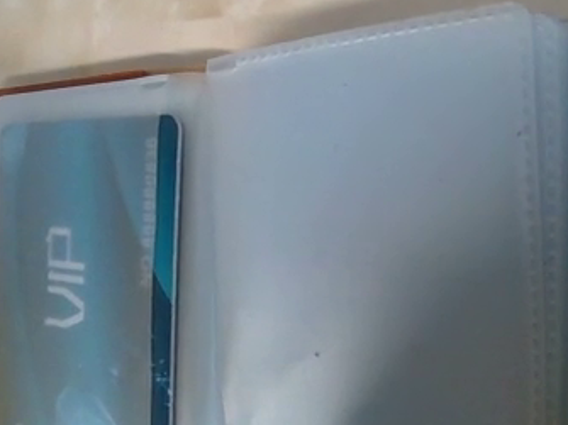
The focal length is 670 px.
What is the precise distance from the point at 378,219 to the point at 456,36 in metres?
0.026

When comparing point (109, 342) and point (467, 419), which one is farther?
point (109, 342)

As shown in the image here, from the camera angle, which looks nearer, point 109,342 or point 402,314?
point 402,314

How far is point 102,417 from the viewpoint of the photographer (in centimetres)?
13.0

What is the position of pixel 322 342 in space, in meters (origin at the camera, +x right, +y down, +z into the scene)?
(0.006, 0.020, 0.099)

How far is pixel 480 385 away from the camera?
8.6 cm

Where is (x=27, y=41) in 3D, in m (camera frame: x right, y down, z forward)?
(-0.059, -0.040, 0.167)

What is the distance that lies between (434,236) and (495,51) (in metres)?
0.025

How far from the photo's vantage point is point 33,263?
0.144 m

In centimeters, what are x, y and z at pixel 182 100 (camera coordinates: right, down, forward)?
(-1.7, -1.9, 12.0)

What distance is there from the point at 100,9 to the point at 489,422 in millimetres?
117

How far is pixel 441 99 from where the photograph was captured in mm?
88

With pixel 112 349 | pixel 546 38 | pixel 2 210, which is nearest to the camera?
pixel 546 38

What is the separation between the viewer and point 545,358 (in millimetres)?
82

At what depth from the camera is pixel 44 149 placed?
14.4 cm

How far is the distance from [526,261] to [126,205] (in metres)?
0.074

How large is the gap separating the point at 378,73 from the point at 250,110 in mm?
24

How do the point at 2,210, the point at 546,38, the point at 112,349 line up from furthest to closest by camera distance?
1. the point at 2,210
2. the point at 112,349
3. the point at 546,38

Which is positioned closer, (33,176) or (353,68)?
(353,68)

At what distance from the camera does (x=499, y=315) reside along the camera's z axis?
8.4 cm

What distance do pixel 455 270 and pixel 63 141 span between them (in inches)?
3.43

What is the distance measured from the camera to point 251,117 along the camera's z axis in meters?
0.108

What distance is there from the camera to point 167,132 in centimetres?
12.1
